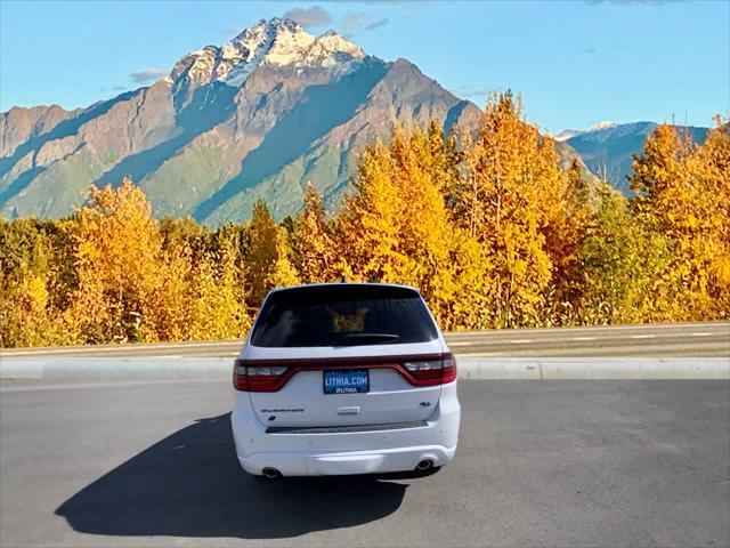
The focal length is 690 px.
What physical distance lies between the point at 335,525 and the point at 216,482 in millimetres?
1488

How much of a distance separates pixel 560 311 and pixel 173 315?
17518 mm

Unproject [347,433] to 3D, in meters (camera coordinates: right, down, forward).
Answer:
(-0.12, 1.12, 4.82)

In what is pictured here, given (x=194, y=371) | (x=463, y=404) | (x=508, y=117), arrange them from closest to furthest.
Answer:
(x=463, y=404)
(x=194, y=371)
(x=508, y=117)

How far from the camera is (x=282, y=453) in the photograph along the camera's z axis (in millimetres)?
4832

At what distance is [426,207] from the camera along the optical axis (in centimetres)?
3291

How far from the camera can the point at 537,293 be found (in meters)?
32.5

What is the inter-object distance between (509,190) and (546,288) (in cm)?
541

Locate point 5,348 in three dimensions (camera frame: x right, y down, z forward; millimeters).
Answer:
(-11877, 2466, 22672)

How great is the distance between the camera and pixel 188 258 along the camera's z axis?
34.1m

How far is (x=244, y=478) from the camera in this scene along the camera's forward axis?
20.1 feet

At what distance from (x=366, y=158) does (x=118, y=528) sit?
30975 millimetres

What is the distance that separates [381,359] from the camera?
486 centimetres

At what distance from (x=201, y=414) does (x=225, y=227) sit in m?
69.4

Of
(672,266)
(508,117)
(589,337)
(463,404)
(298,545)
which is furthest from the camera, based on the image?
(508,117)

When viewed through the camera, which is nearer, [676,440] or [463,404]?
[676,440]

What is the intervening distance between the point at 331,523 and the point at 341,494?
64cm

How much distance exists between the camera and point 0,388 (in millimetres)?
11383

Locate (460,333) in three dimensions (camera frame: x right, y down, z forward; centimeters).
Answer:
(313, 197, 2259)

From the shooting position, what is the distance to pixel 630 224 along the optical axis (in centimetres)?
2905

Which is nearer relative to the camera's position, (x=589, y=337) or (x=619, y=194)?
(x=589, y=337)

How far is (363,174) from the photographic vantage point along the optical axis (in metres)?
33.6

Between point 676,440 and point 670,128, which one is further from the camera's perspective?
point 670,128
